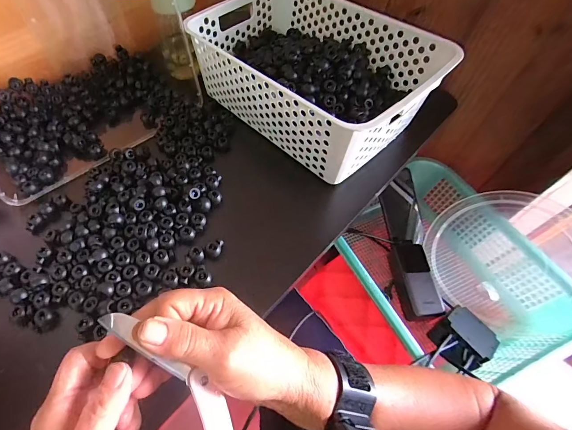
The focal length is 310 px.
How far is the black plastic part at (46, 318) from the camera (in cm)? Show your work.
Opposite edges: (32, 320), (60, 320)
Physical size ≈ 2.9 cm
Size in pixels = 60 - 32 = 28 px
Distance from the camera = focal length × physical size / size in pixels = 310 × 2.9 / 28 = 32.1 cm
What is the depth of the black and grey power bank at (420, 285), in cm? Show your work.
Opposite edges: (399, 242), (427, 317)
Physical size ≈ 14.7 cm
Size in pixels = √((427 - 399)² + (317 - 242)²) = 80 px
Distance from the camera = focal length × physical size / size in pixels = 310 × 14.7 / 80 = 57.0 cm
